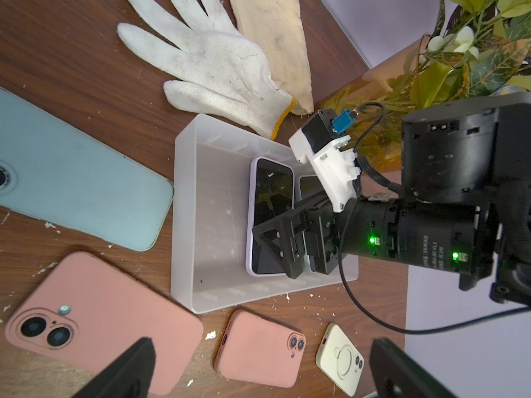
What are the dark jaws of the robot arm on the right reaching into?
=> An open white bin
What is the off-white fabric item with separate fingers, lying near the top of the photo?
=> It is a work glove.
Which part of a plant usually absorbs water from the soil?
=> The roots usually absorb water from the soil.
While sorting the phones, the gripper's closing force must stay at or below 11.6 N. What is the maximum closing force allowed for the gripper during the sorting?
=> The maximum closing force allowed is 11.6 N.
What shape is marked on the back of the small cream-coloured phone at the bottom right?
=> A ring or circle
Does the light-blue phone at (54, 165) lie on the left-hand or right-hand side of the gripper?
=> Left.
